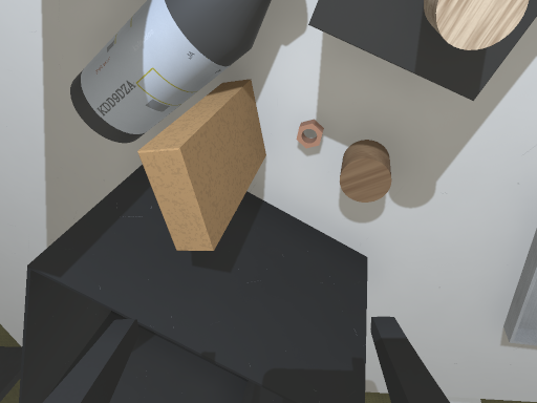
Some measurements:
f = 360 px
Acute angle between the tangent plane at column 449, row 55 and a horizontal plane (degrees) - 0 deg
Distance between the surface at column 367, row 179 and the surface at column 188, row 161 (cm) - 14.4 cm
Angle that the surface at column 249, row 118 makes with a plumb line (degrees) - 0 deg
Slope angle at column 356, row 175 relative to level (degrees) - 0 deg
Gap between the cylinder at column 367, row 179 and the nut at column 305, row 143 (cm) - 2.2 cm
